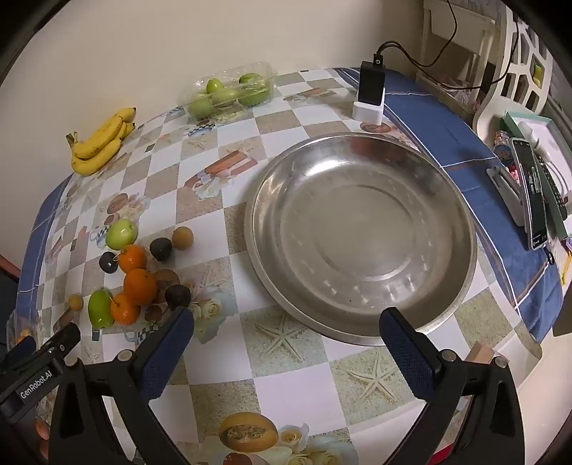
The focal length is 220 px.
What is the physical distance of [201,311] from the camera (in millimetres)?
193

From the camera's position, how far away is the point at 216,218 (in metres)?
0.239

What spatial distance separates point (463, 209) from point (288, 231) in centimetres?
19.0

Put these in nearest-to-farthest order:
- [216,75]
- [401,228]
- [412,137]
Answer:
[401,228] < [412,137] < [216,75]

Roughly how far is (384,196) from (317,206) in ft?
0.257

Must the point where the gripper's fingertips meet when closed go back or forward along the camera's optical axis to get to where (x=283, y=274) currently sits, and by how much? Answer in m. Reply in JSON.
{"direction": "forward", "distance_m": 0.060}

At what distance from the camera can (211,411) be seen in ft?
0.485

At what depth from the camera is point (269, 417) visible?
5.59 inches

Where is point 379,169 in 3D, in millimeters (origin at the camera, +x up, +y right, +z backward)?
(93, 114, -238)

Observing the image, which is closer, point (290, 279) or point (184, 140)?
point (290, 279)

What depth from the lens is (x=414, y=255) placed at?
0.191m

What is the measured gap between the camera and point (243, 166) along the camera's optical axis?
0.269m

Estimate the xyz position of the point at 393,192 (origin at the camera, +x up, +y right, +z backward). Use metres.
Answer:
(0.062, 0.125, -0.225)

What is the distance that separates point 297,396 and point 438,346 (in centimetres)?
13.4

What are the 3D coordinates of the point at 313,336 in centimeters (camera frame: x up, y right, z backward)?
(-7.6, 2.4, -17.3)

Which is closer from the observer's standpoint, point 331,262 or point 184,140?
point 331,262

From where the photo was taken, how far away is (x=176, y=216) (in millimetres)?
249

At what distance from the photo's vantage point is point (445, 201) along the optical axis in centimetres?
19.3

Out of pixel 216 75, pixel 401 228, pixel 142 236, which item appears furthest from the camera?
pixel 216 75

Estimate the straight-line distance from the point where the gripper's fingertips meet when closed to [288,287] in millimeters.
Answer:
50

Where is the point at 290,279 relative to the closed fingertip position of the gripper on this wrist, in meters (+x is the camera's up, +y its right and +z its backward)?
(0.008, 0.004, -0.061)

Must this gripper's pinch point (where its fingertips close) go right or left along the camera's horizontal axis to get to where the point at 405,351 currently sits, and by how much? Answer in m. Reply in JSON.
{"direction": "right", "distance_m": 0.047}

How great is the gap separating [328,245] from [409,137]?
0.231 meters

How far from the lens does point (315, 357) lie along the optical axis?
0.540 ft

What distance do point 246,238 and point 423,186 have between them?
207mm

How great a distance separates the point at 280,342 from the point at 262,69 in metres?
0.489

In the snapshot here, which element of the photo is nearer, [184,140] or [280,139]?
[280,139]
